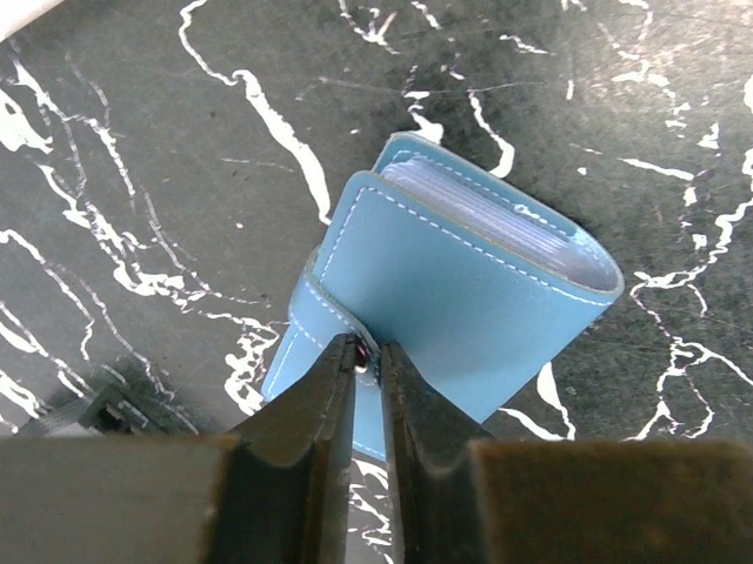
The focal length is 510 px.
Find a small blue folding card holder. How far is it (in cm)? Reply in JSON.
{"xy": [462, 282], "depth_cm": 12.9}
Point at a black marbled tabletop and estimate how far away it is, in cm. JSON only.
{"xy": [710, 141], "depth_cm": 12.3}
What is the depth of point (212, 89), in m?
0.146
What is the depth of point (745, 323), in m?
0.151
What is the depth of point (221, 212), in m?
0.172
